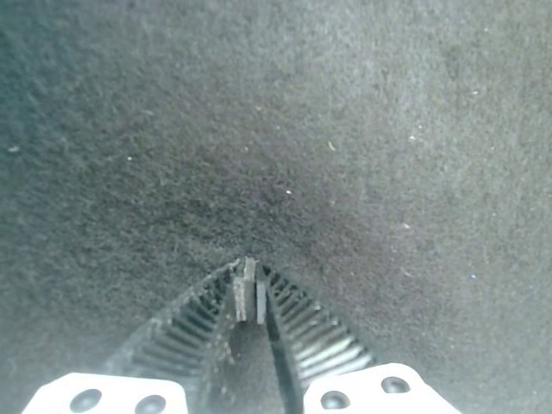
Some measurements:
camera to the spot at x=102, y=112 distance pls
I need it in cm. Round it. 13 cm
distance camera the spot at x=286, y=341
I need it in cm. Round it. 10 cm
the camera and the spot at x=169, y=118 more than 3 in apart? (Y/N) Y
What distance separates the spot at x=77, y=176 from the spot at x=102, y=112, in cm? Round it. 2 cm
